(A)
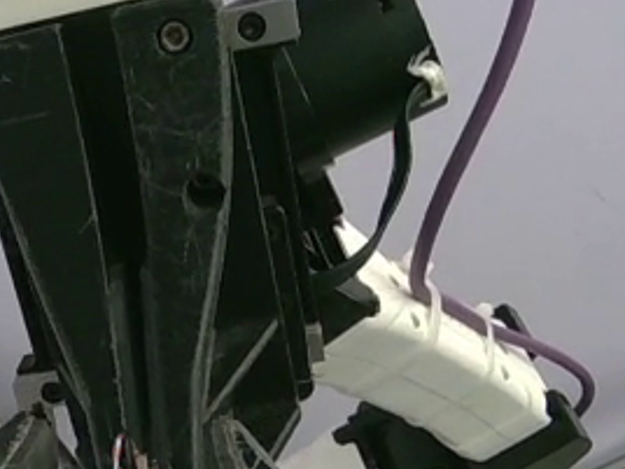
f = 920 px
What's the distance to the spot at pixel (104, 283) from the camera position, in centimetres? 17.7 cm
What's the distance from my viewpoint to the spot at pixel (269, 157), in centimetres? 22.5 cm
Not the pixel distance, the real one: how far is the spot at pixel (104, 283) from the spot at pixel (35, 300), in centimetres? 2.8 cm
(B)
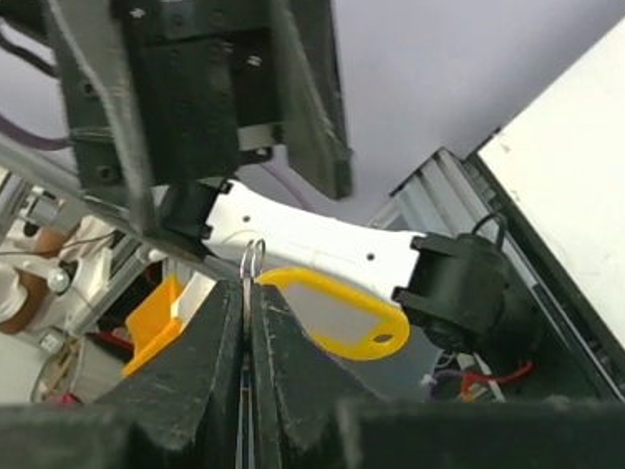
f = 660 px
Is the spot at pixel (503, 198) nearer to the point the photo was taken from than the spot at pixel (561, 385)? No
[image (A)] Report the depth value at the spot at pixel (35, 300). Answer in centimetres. 19.6 cm
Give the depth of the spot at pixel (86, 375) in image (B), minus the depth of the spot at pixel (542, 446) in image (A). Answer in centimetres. 217.2 cm
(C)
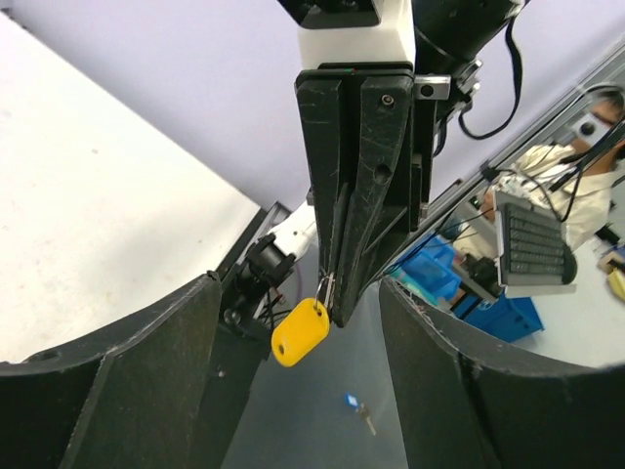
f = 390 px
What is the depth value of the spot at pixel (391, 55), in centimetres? 18.2 cm
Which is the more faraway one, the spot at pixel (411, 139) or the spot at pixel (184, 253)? The spot at pixel (184, 253)
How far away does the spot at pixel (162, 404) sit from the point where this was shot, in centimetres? 9.4 cm
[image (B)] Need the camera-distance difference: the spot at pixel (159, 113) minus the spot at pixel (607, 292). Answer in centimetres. -35.6 cm
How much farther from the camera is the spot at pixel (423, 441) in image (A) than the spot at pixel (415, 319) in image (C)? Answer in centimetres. 42.2 cm
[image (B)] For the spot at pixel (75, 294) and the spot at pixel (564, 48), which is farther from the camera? The spot at pixel (75, 294)
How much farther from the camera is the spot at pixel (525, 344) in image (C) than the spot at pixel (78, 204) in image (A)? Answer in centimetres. 241.5 cm
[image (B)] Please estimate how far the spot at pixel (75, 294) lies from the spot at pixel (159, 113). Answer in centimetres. 130.5 cm
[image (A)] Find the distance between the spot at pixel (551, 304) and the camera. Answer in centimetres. 82.0 cm
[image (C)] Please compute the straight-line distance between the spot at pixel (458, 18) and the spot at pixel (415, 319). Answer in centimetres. 19.5 cm
